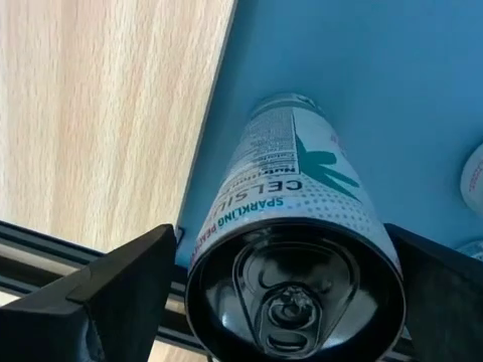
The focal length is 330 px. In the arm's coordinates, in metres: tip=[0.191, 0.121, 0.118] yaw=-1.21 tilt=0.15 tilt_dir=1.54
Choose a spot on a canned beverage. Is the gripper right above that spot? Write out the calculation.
Canned beverage: pixel (295, 287)
Where the gripper would land: (275, 241)
Gap right in the picture ≈ 0.006 m
Gap up in the picture ≈ 0.005 m (measured in the arm's xy plane; from this camera angle, the point appears below the landing spot)
Picture right, in the arm's axes = (cos(yaw), sin(yaw)) = (cos(-1.21), sin(-1.21)) = (0.353, -0.936)
Picture up, in the arm's axes = (-sin(yaw), cos(yaw)) = (0.936, 0.353)
Move = gap right * picture right + gap up * picture up = 0.006 * (0.353, -0.936) + 0.005 * (0.936, 0.353) = (0.007, -0.004) m
New position = tip + move = (0.191, 0.121) + (0.007, -0.004) = (0.198, 0.117) m
Length of the move = sqrt(0.007^2 + (-0.004)^2) = 0.008 m
Lined up (within 0.02 m)? 0.008 < 0.02, so yes
